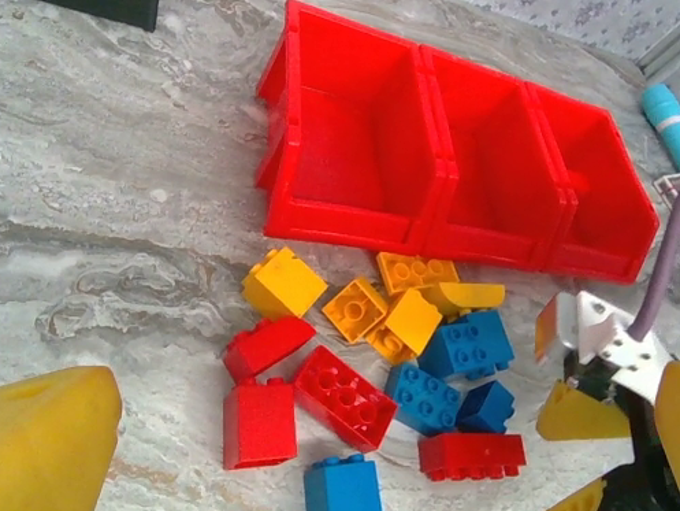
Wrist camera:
Between the claim that the blue cube at 487,404 is further left than the blue brick at 341,487 and the claim that the blue brick at 341,487 is further left than the blue cube at 487,404, which is correct, the second claim or the first claim? Format: JSON

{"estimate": "the second claim"}

Would a rightward swipe starting at the blue cube at 487,404, as seen by the camera, head toward the blue brick at 341,487? Format: JSON

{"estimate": "no"}

With y pointing up, when moving the mouse from the blue brick at 341,487 to the blue cube at 487,404, is the vertical offset negative or positive? Format: JSON

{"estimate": "positive"}

